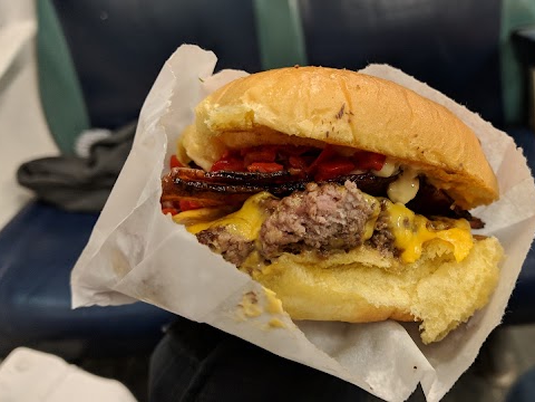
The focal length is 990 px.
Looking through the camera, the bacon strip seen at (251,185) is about 33.1 cm away.
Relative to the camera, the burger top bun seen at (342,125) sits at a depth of 31.8 cm.
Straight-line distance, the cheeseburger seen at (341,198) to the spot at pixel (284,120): 3.2 cm.
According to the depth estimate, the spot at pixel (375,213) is 33.4 cm from the camera.
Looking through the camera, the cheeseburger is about 32.4 cm away.
